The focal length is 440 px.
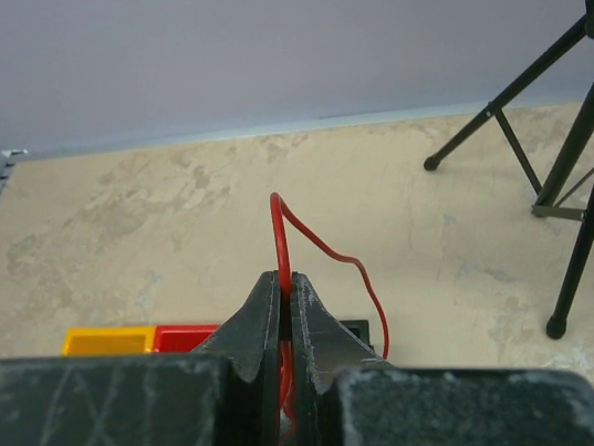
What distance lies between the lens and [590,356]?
0.457 meters

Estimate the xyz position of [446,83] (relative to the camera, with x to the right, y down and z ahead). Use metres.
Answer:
(0.218, -0.203, 0.639)

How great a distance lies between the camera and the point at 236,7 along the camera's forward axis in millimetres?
561

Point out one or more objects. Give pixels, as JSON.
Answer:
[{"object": "red cable", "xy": [281, 229]}]

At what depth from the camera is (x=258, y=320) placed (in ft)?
0.321

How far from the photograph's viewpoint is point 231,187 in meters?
0.673

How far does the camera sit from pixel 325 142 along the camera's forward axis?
2.221 ft

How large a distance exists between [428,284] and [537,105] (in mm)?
320

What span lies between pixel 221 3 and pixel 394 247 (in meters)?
0.384

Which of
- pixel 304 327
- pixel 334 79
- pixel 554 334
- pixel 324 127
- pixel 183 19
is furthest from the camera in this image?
pixel 324 127

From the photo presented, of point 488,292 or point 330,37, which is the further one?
point 330,37

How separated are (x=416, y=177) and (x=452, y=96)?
0.486 ft

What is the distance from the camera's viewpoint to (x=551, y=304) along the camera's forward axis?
49.0 centimetres

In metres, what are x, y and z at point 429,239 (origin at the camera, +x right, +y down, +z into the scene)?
(0.170, 0.021, 0.560)

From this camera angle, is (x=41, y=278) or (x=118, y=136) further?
(x=118, y=136)

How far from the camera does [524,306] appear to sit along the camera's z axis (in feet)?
1.627

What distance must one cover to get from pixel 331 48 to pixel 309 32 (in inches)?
1.51

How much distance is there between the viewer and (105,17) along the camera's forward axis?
0.585 m
